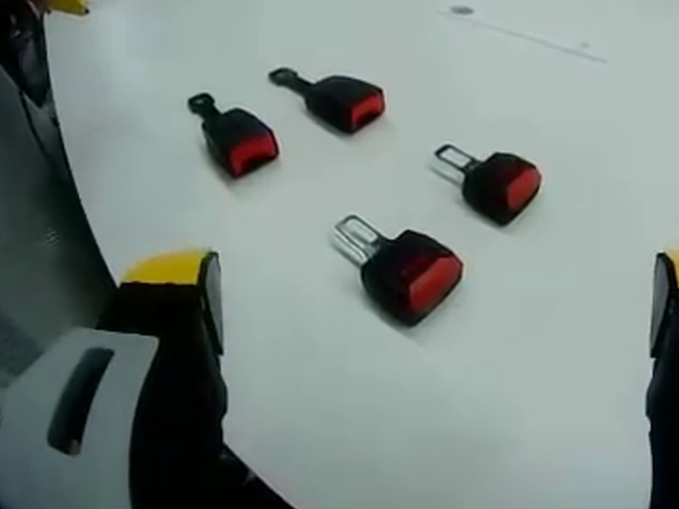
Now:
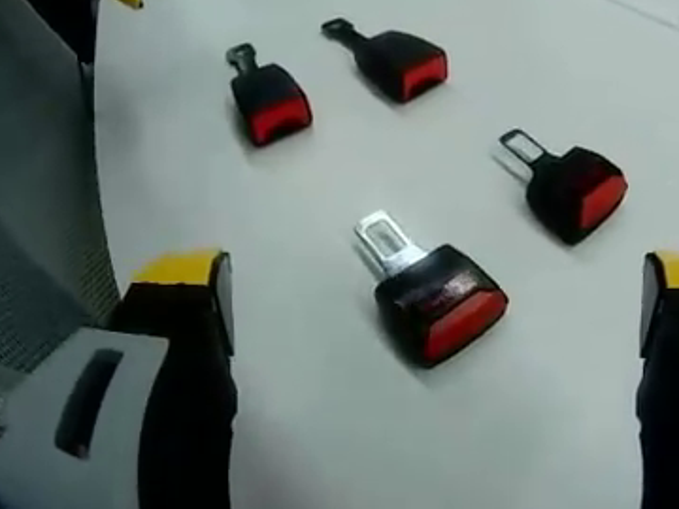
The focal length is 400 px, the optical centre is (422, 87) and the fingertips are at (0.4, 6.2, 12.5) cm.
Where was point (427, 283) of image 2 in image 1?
[401, 256]
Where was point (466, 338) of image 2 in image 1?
[439, 295]
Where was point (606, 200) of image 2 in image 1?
[526, 189]
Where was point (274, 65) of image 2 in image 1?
[237, 109]
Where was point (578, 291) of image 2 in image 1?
[515, 257]
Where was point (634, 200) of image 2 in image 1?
[549, 189]
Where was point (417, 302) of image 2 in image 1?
[398, 269]
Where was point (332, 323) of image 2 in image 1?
[321, 305]
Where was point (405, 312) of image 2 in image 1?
[388, 279]
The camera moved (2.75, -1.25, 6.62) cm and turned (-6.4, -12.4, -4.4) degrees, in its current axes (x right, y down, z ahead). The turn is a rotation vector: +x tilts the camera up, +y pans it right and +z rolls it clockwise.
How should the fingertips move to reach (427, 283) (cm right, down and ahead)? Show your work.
Match in image 1: (401, 256)
Lens distortion: large, but it has little effect on this depth
Without the rotation = (401, 256) rotated by (6.4, 12.4, 4.4) degrees = (476, 208)
Parallax in y = 208 − 283 = -75 px
Pixels from centre = 208 − 87 = 121 px
Depth = (focal length × move down − pixels from centre × move ahead) ÷ parallax = (400 × (-1.25) − 121 × 6.62) ÷ (-75) = (-500 − 801.02) ÷ (-75) = -1301.02 ÷ (-75) = 17.3 cm
Right of the camera ≈ 0.2 cm
Down from the camera ≈ 9.3 cm
From the fingertips = (right, down, depth) − fingertips = (0.2, 9.3, 17.3) − (0.4, 6.2, 12.5) = (-0.2, 3.1, 4.8) cm
Would closing now pinch that exact spot? no
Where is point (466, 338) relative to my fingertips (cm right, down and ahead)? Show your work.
Match in image 1: (439, 295)
Lens distortion: too large to triangulate
Depth ≈ 15.6 cm
Right of the camera ≈ 2.0 cm
Down from the camera ≈ 11.5 cm
From the fingertips = (right, down, depth) − fingertips = (2.0, 11.5, 15.6) − (0.4, 6.2, 12.5) = (1.6, 5.3, 3.1) cm
Would closing now pinch that exact spot? no
